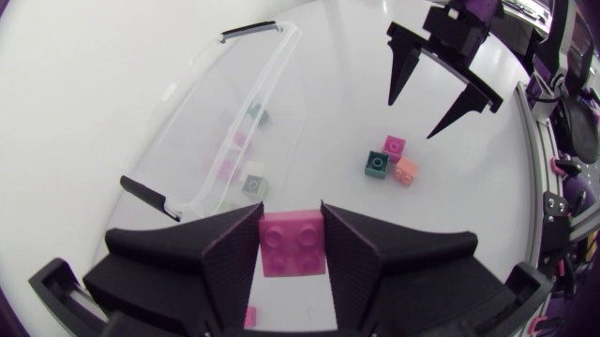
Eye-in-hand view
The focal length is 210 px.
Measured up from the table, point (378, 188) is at 0.0 inches.
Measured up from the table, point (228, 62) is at 5.0 inches.
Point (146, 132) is 6.5 inches above the table.
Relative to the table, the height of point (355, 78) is 0.0 inches.
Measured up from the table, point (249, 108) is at 6.8 inches.
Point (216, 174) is 6.9 inches above the table.
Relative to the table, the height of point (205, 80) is 5.1 inches.
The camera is 11.6 inches above the table.
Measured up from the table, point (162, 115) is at 6.1 inches.
